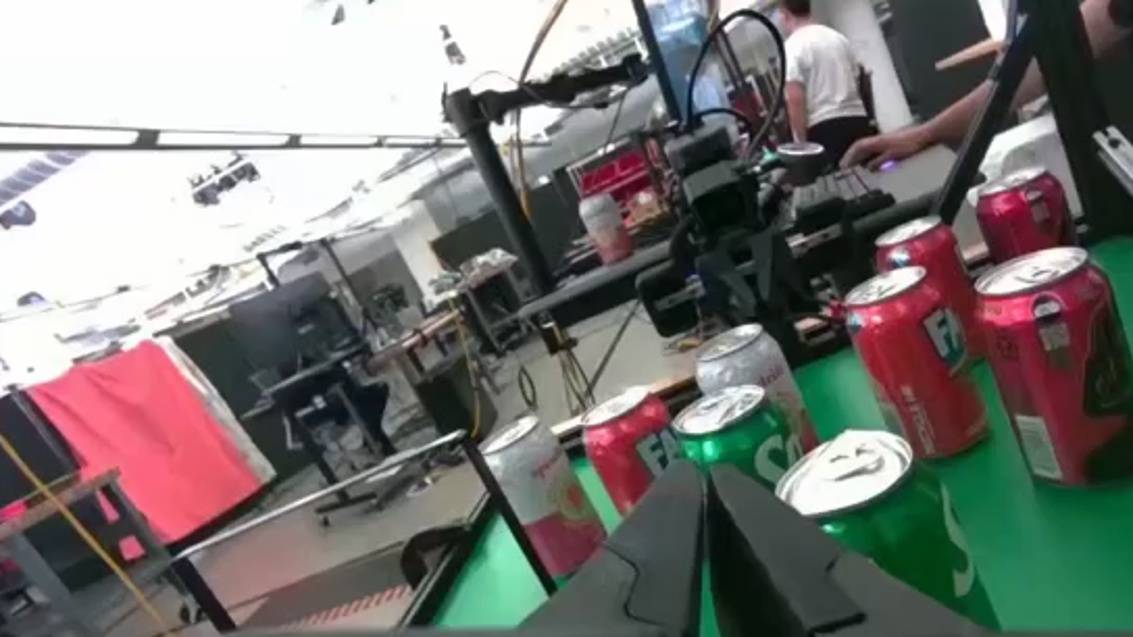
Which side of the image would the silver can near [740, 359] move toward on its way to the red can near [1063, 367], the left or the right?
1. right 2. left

1.

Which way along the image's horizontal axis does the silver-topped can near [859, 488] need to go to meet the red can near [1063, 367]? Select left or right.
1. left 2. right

2.

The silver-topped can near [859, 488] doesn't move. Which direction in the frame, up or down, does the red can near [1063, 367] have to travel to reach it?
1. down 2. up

1.

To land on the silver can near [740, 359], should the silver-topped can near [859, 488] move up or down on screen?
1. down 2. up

2.

